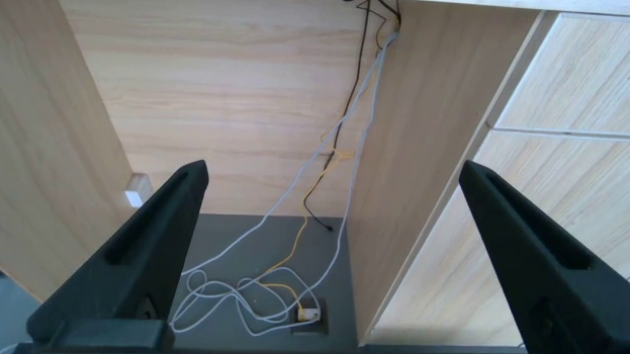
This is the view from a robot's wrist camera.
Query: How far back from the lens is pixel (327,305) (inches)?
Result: ~40.9 in
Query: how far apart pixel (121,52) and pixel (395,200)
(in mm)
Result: ~721 mm
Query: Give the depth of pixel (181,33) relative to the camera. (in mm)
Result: ~787 mm
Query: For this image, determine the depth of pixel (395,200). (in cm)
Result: ~70.2 cm
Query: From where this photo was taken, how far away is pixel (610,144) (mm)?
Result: ~417 mm
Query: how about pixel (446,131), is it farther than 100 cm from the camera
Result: No
